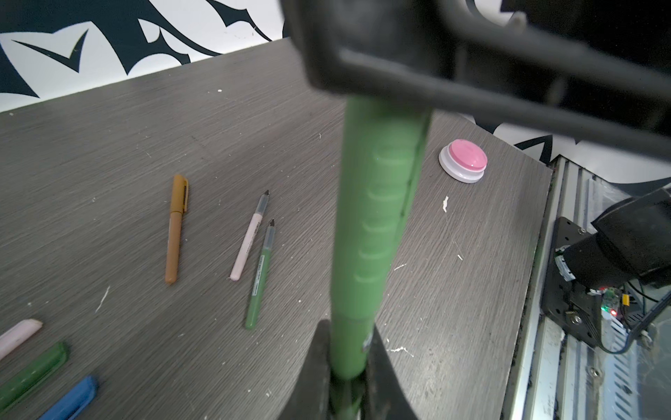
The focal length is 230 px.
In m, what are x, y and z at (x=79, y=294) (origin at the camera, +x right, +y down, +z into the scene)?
(-0.261, 0.086, 0.231)

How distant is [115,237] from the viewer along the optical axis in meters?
0.266

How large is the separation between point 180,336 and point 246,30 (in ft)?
2.042

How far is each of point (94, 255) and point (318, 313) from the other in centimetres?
24.9

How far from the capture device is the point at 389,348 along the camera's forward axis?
25.7 centimetres

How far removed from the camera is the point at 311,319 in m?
0.258

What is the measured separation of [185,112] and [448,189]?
1.554ft

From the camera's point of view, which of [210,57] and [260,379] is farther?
[210,57]

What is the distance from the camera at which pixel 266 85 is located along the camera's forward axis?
0.490 m

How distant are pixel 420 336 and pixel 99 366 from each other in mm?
310

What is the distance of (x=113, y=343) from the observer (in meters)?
0.215

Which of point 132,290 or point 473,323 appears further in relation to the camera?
point 473,323

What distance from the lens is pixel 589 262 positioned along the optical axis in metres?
0.317

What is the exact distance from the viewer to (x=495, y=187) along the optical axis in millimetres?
444

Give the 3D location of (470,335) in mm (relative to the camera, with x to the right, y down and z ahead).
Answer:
(152, 151, 281)

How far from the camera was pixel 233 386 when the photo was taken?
21.5cm

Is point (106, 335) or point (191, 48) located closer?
point (106, 335)
